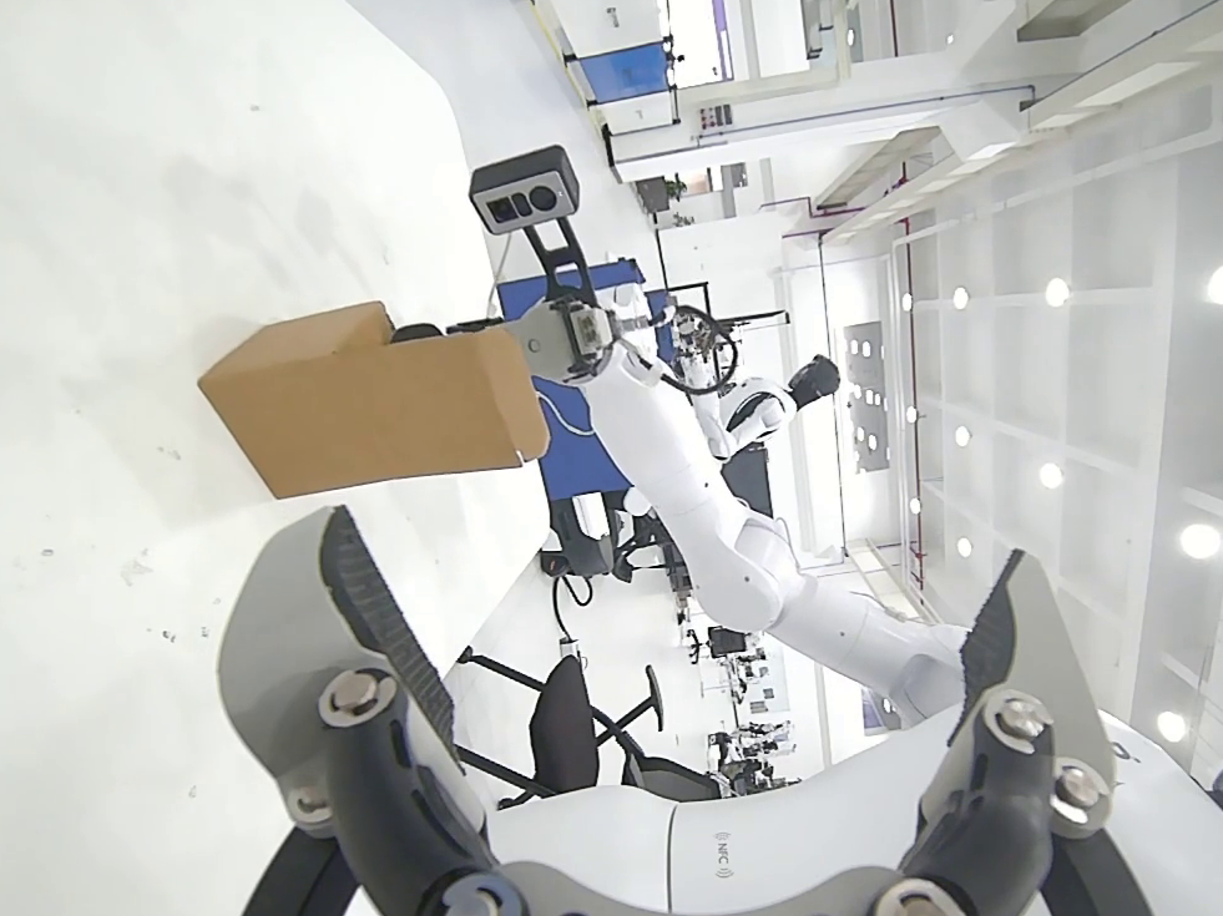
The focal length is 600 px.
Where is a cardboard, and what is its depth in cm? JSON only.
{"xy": [318, 398], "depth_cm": 32.5}
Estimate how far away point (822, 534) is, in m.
6.666
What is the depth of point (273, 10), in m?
0.401
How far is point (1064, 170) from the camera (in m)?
4.756
